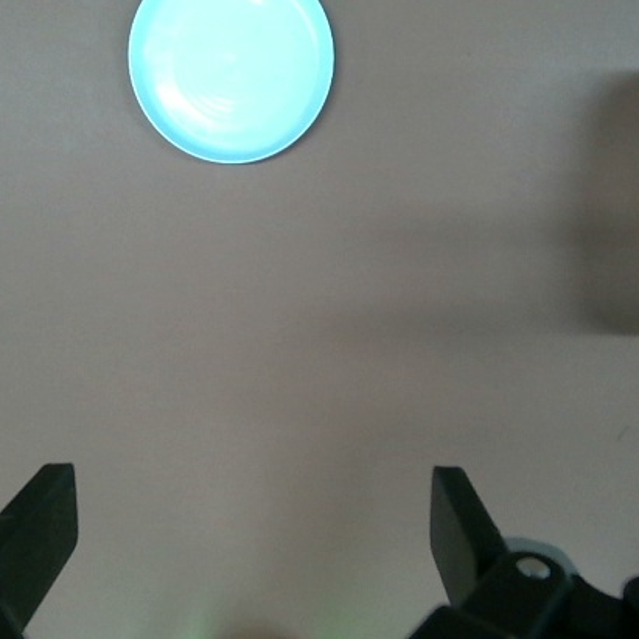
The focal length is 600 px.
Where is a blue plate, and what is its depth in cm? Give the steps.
Pixel: (232, 47)
Endpoints: (129, 55), (333, 55)
Size in pixels = 333 - 129 = 204 px
Actual size ~ 18.5 cm
Distance from the camera = focal length * actual size / size in pixels = 600 * 18.5 / 204 = 54.4 cm
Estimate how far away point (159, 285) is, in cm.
60.3
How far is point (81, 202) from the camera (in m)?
0.59
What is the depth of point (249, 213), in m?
0.59
